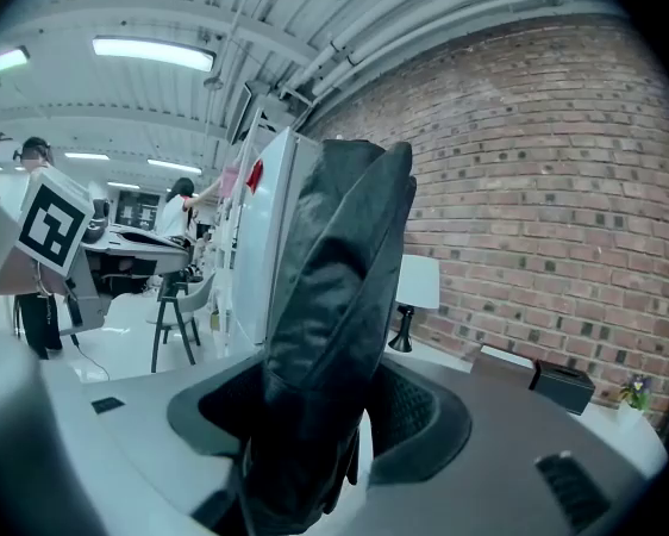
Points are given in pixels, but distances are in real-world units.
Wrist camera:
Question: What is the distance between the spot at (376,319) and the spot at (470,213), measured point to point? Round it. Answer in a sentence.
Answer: I get 79 cm.

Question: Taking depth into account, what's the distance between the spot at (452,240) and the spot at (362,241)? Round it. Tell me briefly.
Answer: Estimated: 77 cm.

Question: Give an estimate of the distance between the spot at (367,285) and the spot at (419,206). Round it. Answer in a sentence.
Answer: I get 87 cm.

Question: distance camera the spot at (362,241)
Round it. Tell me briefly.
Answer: 7 cm, roughly.

